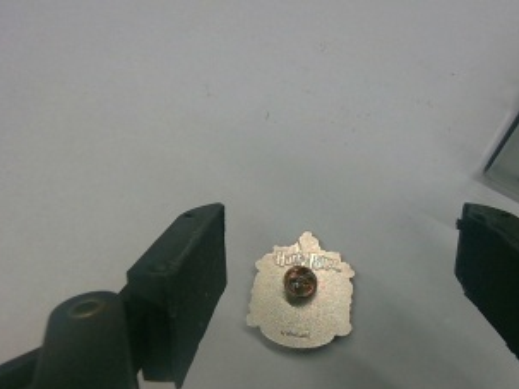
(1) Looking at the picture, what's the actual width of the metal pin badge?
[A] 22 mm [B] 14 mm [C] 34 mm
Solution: [C]
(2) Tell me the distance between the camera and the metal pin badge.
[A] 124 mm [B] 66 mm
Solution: [A]
